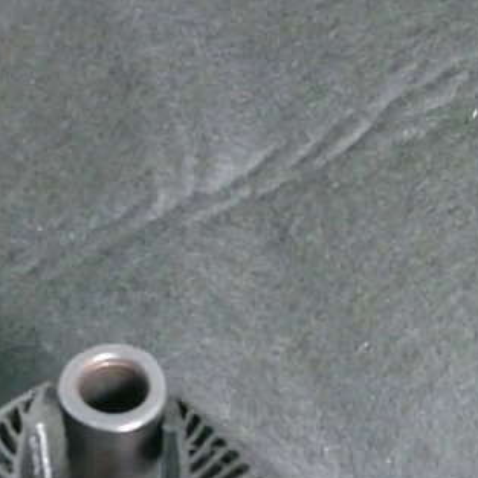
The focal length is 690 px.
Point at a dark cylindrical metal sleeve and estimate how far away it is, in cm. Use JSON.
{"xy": [113, 384], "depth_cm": 13.3}
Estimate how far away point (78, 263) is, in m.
0.200
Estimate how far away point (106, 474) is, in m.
0.128
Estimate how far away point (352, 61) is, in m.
0.203
